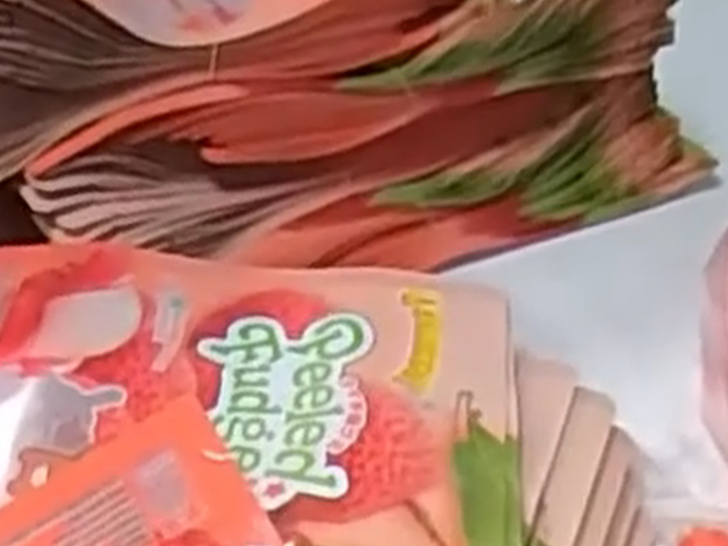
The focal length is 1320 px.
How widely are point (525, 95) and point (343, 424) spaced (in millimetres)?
211

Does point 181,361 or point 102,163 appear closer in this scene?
point 181,361

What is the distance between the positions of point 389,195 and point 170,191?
9.9cm

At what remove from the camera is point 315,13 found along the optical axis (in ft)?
1.773

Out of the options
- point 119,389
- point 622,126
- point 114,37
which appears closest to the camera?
point 119,389

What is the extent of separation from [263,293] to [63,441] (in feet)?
0.347

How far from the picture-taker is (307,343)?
1.548 feet

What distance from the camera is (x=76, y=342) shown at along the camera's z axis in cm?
46.4

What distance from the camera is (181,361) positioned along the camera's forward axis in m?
0.469

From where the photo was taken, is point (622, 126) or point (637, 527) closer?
point (637, 527)

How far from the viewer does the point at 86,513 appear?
0.392m

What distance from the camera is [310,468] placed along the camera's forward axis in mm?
424

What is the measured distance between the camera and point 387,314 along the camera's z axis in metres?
0.482

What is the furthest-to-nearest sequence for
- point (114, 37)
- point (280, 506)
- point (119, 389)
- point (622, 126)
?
1. point (622, 126)
2. point (114, 37)
3. point (119, 389)
4. point (280, 506)

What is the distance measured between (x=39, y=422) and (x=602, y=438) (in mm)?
193

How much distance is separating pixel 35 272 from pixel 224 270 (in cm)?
7.3

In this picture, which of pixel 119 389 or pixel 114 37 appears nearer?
pixel 119 389

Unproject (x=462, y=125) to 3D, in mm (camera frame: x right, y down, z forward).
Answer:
(42, -64, 577)

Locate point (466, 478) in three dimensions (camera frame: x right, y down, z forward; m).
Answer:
(0.031, 0.064, 0.420)

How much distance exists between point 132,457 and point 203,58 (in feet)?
0.609

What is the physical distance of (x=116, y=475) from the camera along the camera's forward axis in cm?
40.1

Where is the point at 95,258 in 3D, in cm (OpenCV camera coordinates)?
(-10.4, -0.6, 50.5)

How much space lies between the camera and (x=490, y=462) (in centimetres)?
42.8
